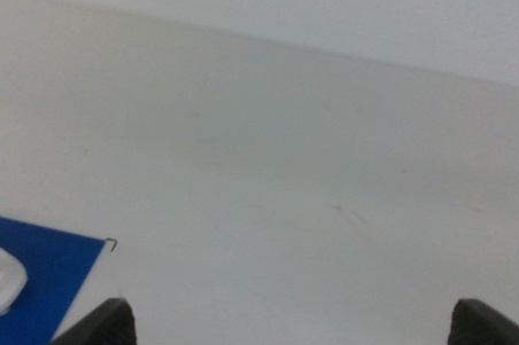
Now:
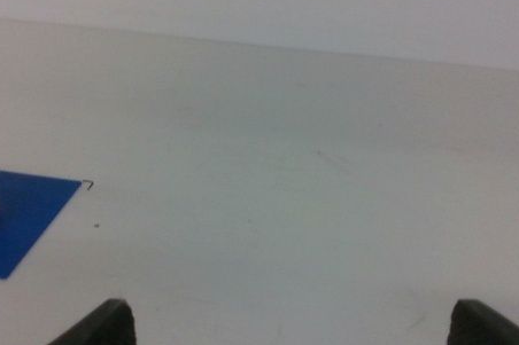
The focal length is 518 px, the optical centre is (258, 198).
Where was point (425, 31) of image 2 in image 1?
[463, 49]
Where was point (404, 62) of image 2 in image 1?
[437, 76]
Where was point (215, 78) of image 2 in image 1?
[238, 94]
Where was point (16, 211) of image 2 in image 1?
[44, 277]
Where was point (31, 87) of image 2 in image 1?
[52, 101]
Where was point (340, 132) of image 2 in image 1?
[362, 179]
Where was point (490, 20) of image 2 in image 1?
out of view
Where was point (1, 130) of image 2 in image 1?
[25, 163]
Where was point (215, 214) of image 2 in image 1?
[233, 289]
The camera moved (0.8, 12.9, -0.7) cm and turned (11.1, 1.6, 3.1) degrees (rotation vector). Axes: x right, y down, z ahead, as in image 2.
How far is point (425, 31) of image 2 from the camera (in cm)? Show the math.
In image 1: (463, 49)
Lens distortion: small
Without the rotation = (463, 49) rotated by (-11.1, -1.6, -3.1) degrees = (434, 144)
Disparity in y = 144 - 31 = 113 px
Pixels from centre = 144 - 198 = -54 px
Depth = (focal length · move down - pixels from centre · move ahead) / disparity = (518 · 12.9 - (-54) · (-0.7)) / 113 = (6682.2 - 37.8) / 113 = 6644.4 / 113 = 58.8 cm
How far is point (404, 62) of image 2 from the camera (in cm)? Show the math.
In image 1: (437, 76)
Lens distortion: small
Without the rotation = (437, 76) rotated by (-11.1, -1.6, -3.1) degrees = (412, 170)
Disparity in y = 170 - 62 = 108 px
Pixels from centre = 170 - 198 = -28 px
Depth = (focal length · move down - pixels from centre · move ahead) / disparity = (518 · 12.9 - (-28) · (-0.7)) / 108 = (6682.2 - 19.6) / 108 = 6662.6 / 108 = 61.7 cm
